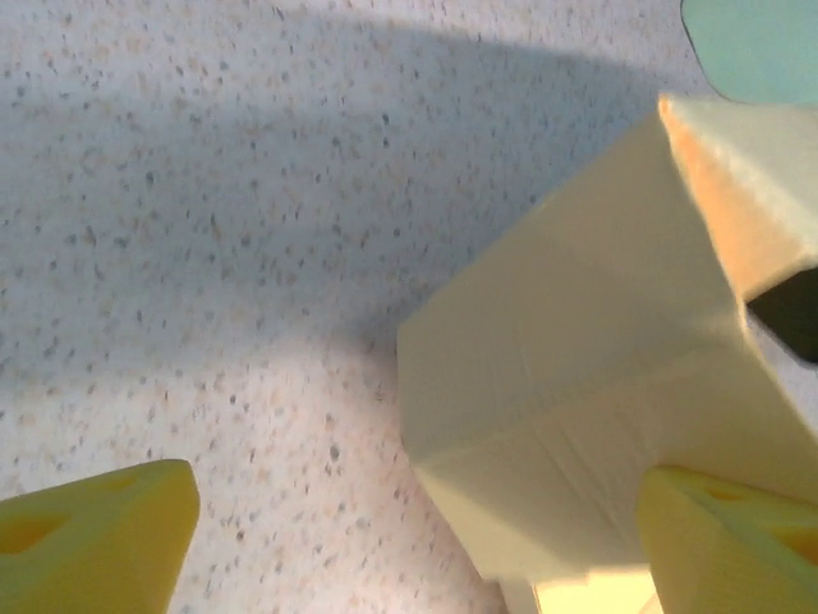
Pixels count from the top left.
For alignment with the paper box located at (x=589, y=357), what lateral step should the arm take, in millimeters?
right by 32 millimeters
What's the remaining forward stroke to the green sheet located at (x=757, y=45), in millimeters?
314 millimeters
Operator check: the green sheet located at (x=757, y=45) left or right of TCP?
right
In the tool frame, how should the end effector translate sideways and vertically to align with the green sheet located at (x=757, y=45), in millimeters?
right by 229 millimeters / up by 78 millimeters
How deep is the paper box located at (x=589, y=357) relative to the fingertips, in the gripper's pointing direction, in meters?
0.011 meters
